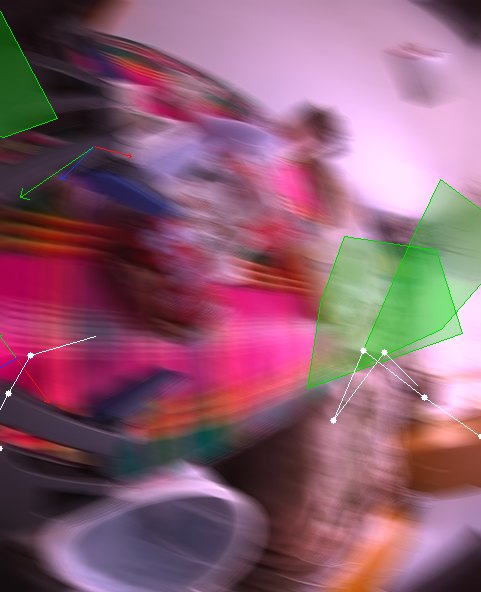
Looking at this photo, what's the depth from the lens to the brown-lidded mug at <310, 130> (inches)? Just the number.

13.1

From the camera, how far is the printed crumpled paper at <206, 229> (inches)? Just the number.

6.6

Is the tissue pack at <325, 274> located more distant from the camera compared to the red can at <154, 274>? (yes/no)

yes

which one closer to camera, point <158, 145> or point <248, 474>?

point <158, 145>

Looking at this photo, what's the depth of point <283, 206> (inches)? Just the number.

7.9

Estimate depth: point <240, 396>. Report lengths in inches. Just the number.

7.9

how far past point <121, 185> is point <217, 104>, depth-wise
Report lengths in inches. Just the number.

8.2

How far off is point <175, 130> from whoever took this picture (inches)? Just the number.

6.5

